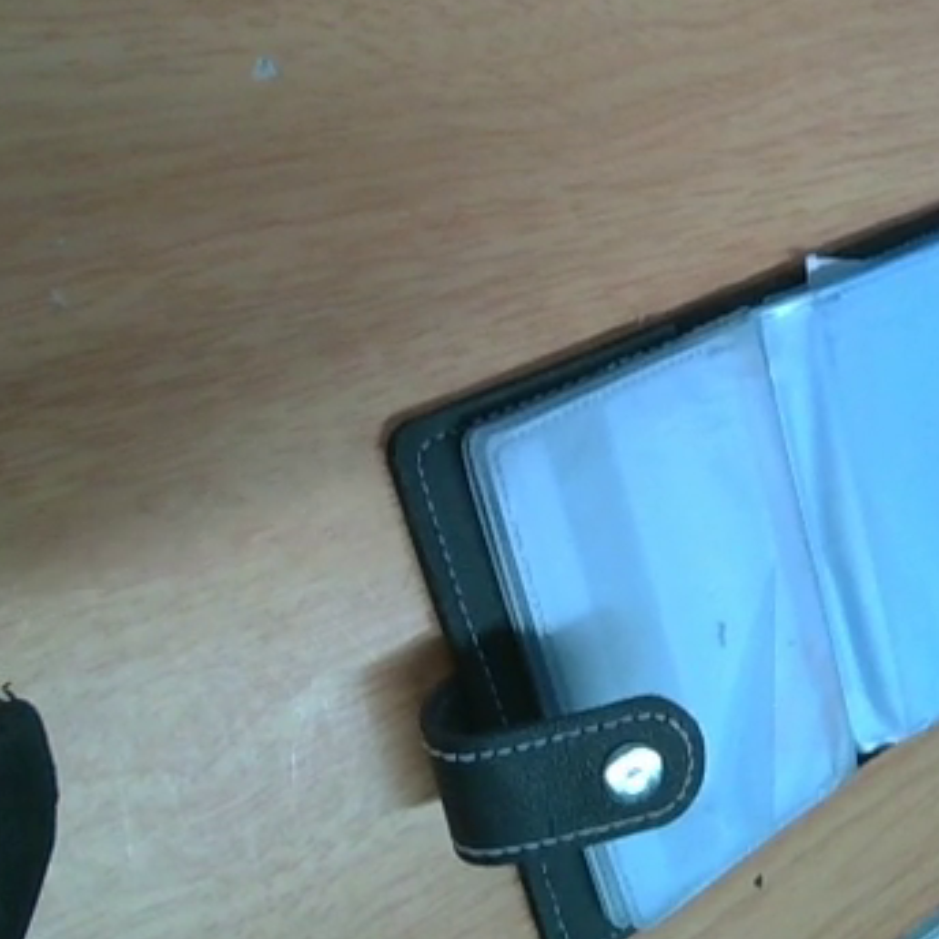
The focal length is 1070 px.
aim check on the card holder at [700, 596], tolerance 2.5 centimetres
no
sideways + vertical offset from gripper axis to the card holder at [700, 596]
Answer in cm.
right 2.7 centimetres, down 4.5 centimetres
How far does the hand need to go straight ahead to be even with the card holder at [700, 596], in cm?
8.5 centimetres
